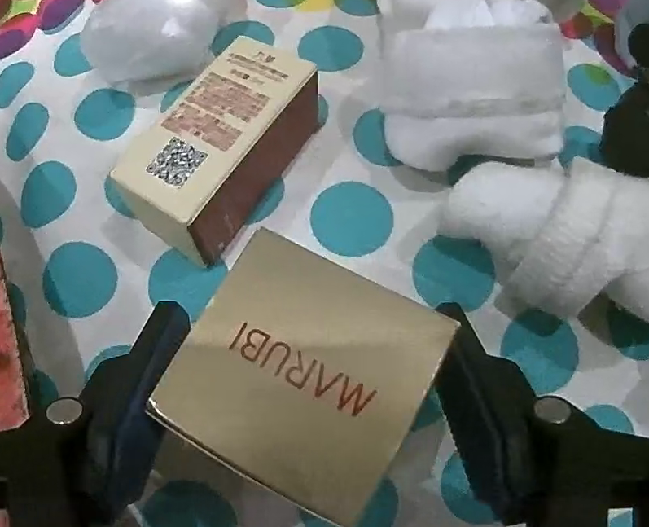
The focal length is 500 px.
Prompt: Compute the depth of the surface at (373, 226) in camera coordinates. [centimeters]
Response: 14.9 cm

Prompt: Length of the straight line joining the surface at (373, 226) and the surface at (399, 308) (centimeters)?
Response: 6.0 cm

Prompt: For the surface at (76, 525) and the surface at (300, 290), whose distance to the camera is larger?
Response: the surface at (300, 290)

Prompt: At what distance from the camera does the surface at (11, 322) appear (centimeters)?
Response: 10.0 cm

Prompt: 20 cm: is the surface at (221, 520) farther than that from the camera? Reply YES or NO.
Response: NO

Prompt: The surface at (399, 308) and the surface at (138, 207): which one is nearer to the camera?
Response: the surface at (399, 308)

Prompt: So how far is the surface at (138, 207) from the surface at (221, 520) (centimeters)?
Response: 8.8 cm

